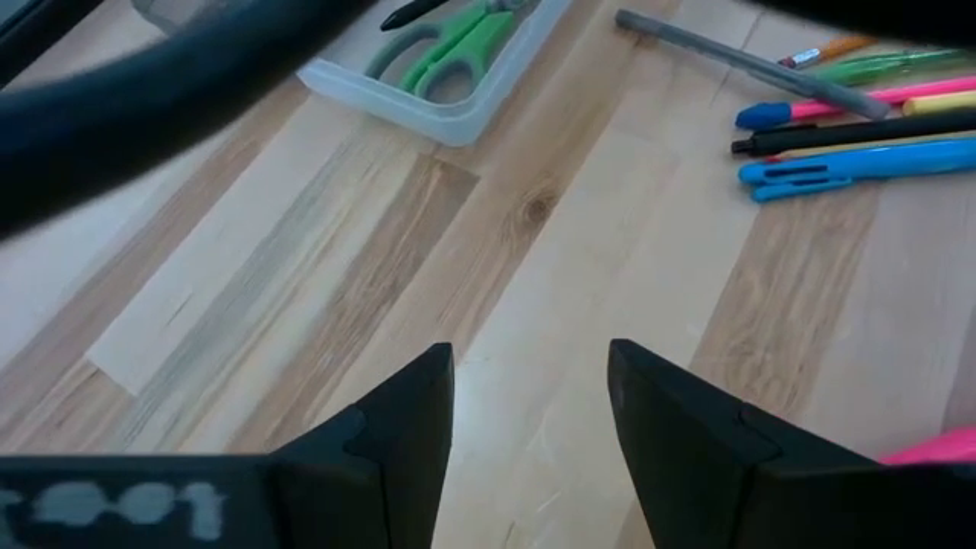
- Looking at the image, is the grey pen at [748, 63] situated on the gripper's left or right?
[A] right [B] left
- [A] right
- How far must the jaws travel forward to reach the level of the grey pen at [748, 63]?
[A] 91 mm [B] 188 mm
- [B] 188 mm
